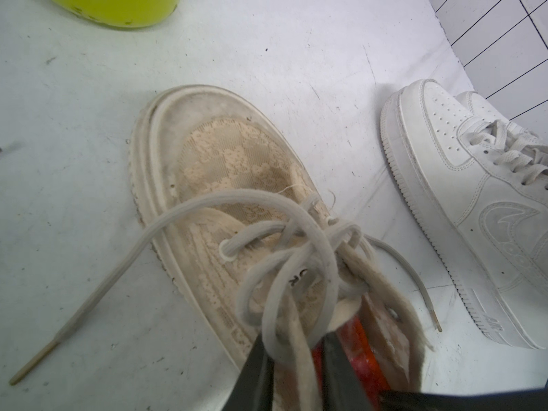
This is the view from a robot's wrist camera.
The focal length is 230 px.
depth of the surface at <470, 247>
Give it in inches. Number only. 7.8
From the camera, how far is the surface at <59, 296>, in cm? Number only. 11.4
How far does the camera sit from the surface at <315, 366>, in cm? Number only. 7.7
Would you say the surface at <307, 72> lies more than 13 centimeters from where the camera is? Yes.
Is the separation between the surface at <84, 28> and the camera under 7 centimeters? No.
